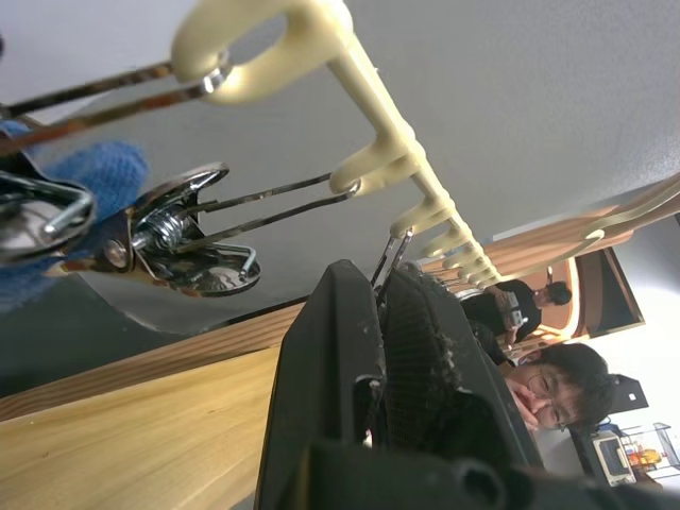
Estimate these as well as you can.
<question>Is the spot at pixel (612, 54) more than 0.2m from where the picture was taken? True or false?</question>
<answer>True.</answer>
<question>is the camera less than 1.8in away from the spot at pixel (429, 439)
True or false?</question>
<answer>False.</answer>
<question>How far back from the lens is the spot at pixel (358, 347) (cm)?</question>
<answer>About 6.6cm.</answer>
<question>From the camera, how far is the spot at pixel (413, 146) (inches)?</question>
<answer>About 4.4in.</answer>
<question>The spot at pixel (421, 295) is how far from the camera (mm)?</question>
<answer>About 78mm.</answer>
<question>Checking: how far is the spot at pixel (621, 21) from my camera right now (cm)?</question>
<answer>About 38.7cm.</answer>
